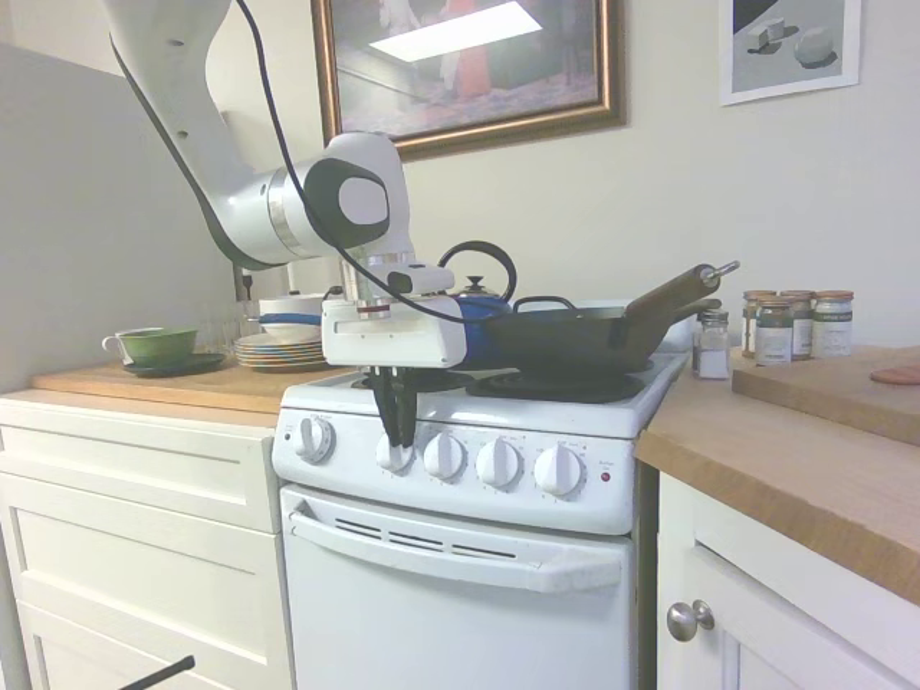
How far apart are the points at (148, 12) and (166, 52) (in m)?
0.04
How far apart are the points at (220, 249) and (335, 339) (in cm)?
17.0
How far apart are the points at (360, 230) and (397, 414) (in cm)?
22.5
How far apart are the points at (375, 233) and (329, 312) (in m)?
0.16
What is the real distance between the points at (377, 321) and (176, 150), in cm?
25.8
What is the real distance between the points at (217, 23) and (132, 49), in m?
0.07
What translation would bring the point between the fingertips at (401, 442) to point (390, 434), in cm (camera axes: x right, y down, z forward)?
-1.3, -1.0, -0.6
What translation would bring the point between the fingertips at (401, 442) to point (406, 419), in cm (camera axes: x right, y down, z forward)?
0.7, -3.0, -1.6
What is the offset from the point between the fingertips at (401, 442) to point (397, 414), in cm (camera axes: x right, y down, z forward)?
-0.3, -3.5, -1.9
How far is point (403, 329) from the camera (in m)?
0.62
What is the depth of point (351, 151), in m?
0.57
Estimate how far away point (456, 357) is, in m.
0.60
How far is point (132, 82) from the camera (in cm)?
49.4
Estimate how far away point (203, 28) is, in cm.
44.8
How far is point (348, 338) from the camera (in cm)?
67.7
